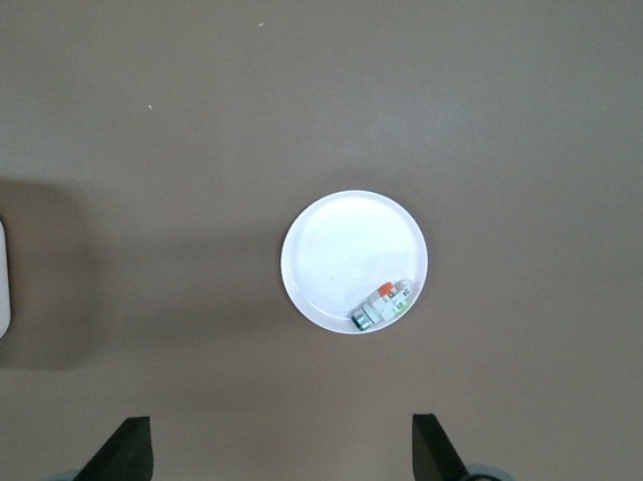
The straight-line distance between the gripper tips and the white plate near (x=352, y=242) is 41.8 centimetres.
